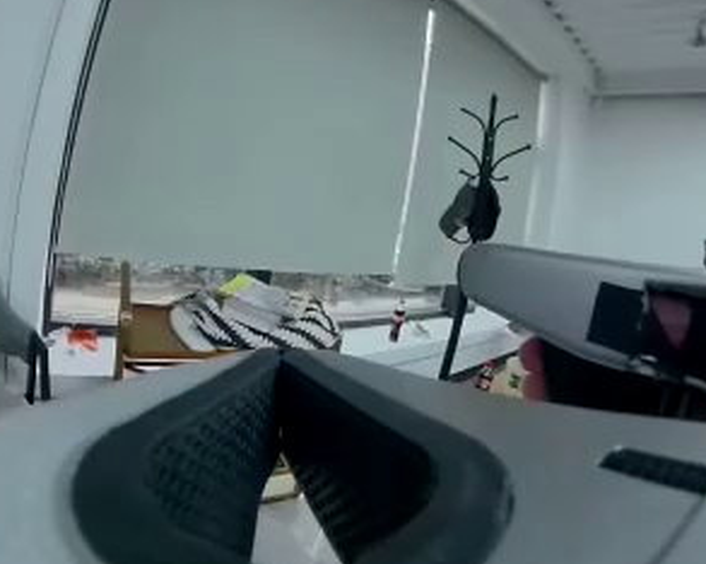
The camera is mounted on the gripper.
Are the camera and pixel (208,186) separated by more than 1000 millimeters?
yes
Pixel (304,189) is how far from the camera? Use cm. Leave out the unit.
162.6
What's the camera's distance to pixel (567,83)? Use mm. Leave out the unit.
2941
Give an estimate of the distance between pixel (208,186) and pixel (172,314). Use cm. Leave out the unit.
55.1
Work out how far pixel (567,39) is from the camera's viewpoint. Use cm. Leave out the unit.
263.0
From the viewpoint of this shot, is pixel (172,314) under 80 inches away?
yes
